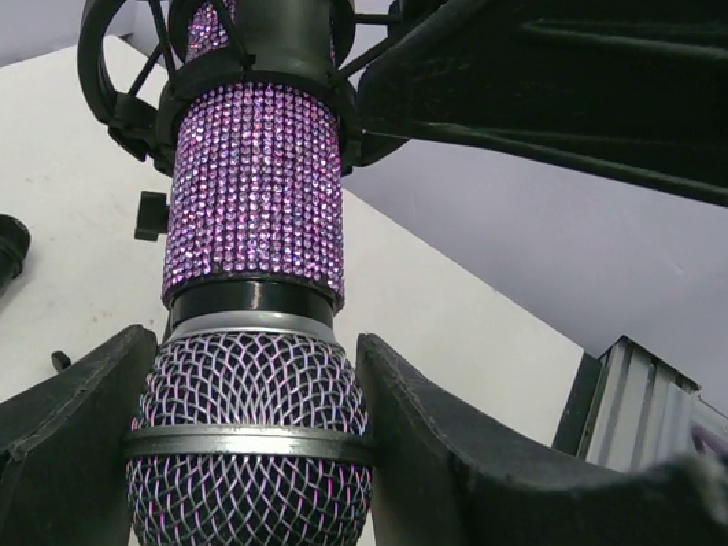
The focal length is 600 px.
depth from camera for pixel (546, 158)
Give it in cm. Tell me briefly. Seen from the camera, pixel (546, 158) lies at a depth of 12.6cm.
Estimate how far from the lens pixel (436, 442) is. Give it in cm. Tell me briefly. Measured from the camera, pixel (436, 442) is 8.2cm away.
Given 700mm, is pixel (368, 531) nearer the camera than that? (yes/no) yes
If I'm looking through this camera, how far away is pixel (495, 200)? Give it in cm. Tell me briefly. The distance from the camera to pixel (495, 200) is 69.7cm.
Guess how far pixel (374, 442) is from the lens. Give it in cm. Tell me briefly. From the lens, pixel (374, 442) is about 11.4cm away.
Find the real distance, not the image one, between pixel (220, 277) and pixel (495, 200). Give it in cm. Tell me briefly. Measured in 3D, the distance from pixel (220, 277) to pixel (495, 200) is 61.2cm.
